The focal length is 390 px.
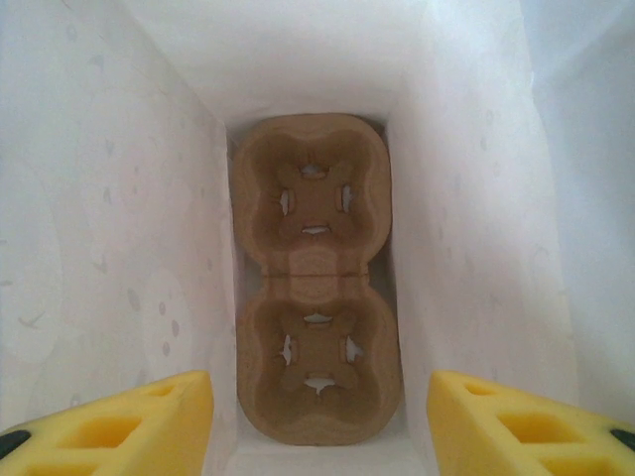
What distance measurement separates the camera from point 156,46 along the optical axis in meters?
0.16

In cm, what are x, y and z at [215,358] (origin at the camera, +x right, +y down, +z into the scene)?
(-5.7, 6.5, 21.6)

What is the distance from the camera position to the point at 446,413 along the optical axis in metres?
0.08

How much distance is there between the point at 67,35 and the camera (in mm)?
109

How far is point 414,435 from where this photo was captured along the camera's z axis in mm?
233

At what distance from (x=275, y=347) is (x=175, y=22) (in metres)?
0.21

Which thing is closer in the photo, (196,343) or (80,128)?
(80,128)

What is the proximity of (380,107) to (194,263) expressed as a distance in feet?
0.48

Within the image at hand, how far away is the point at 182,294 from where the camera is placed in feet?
0.59

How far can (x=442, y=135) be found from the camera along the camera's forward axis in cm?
15.0

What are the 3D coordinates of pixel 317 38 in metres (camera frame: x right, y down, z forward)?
(0.000, -0.088, 0.167)

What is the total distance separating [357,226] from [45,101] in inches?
8.06

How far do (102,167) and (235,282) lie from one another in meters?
0.14

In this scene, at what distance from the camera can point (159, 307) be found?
158 millimetres

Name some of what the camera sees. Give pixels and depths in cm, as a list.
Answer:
- brown cardboard cup carrier (316,327): 29.2 cm

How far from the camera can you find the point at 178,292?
17.6 cm

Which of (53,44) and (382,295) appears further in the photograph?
(382,295)

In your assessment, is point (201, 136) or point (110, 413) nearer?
point (110, 413)
